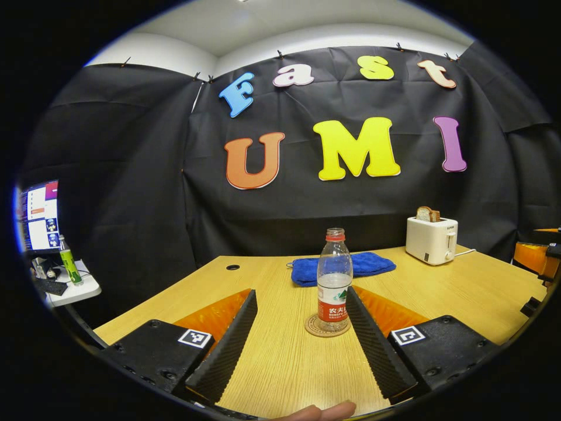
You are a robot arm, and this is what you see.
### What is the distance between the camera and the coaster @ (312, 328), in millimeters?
That's 267 mm.

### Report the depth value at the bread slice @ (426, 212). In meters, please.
That's 0.504 m.

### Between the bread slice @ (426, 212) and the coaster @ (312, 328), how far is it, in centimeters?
Somewhere around 56.0 cm.

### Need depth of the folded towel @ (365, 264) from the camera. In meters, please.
Looks like 0.505 m.

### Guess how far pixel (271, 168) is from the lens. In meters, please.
It's about 0.773 m away.

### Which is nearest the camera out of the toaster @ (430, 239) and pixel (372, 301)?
pixel (372, 301)

